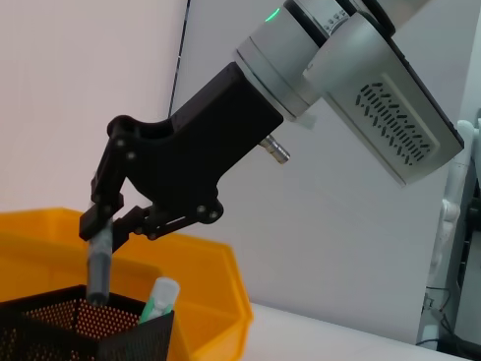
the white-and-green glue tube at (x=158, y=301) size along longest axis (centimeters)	2.5
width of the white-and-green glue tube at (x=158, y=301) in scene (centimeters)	1.5
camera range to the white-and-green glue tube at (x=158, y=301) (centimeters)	35.5
